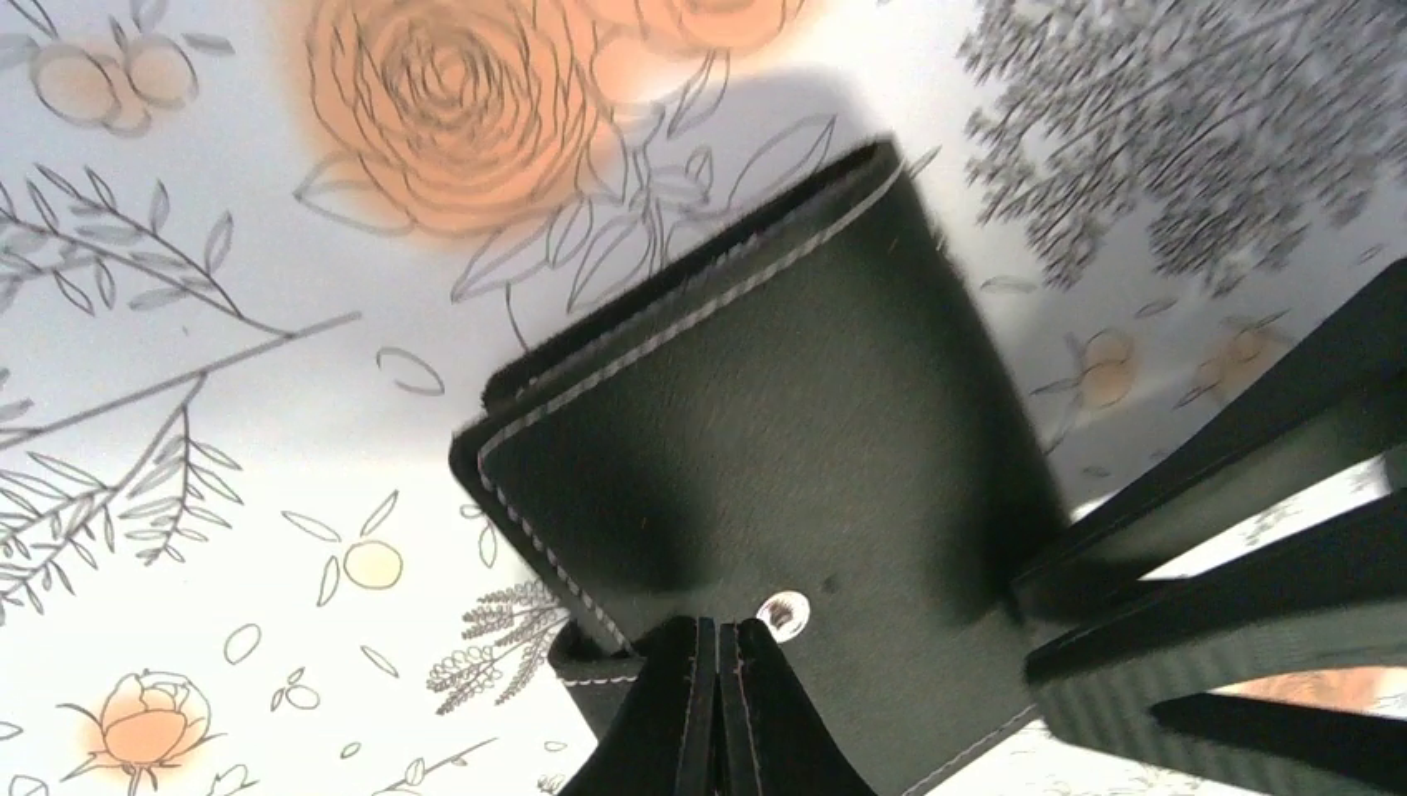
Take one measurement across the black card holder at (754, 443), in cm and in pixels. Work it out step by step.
Actual size ≈ 8.8 cm
Edges: (558, 640), (1020, 403)
Apparent size = √((1020 − 558)² + (640 − 403)²) = 519 px
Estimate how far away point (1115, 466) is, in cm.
13.9
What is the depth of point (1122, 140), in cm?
12.0
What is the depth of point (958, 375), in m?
0.113
